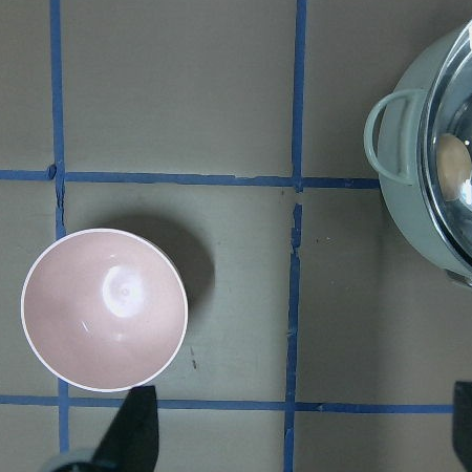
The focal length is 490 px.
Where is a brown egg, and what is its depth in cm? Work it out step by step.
Location: (453, 159)
Edge pixels: (452, 135), (456, 199)
Apparent span = sqrt((456 - 452)^2 + (199 - 135)^2) = 64 px
True span: about 5.6 cm
Depth = focal length * true span / apparent span = 490 * 5.6 / 64 = 42.9 cm
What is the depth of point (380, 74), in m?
0.477
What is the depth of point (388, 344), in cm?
50.9
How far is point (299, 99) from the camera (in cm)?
47.9
